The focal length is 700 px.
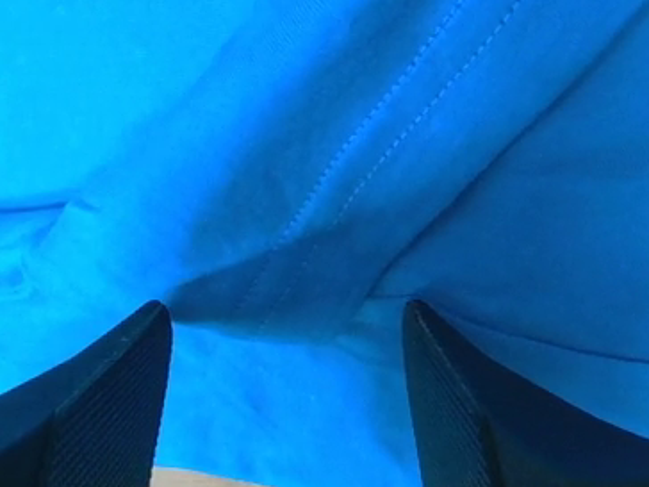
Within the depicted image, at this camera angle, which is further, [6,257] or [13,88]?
[6,257]

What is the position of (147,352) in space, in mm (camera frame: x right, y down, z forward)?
(-33, 20, 130)

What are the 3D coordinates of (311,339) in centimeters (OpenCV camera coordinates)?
(-0.3, 2.3, 16.8)

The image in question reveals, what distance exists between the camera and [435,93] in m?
0.13

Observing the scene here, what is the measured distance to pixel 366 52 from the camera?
0.434ft

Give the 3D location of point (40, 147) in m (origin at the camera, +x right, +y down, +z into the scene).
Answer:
(-0.077, -0.026, 0.187)

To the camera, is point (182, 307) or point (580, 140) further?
point (182, 307)

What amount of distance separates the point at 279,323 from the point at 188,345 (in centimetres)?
3.2

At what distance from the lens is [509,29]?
11.8 cm

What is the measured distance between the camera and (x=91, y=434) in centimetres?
9.8

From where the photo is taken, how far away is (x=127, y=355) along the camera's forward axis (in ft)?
0.38

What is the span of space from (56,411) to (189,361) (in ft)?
0.33

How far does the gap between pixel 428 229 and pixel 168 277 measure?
6.8 cm

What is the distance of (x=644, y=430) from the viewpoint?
0.14 m

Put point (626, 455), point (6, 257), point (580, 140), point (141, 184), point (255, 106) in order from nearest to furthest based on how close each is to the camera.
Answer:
point (626, 455) < point (580, 140) < point (255, 106) < point (141, 184) < point (6, 257)

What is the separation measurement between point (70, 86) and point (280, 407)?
0.10 m

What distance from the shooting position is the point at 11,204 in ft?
0.67

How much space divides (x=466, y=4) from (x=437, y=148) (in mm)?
27

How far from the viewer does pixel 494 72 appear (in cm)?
12.2

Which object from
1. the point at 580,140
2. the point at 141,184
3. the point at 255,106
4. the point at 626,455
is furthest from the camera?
the point at 141,184

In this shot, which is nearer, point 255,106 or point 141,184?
point 255,106

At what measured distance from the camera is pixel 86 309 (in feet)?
0.66

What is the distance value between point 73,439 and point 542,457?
0.06 meters
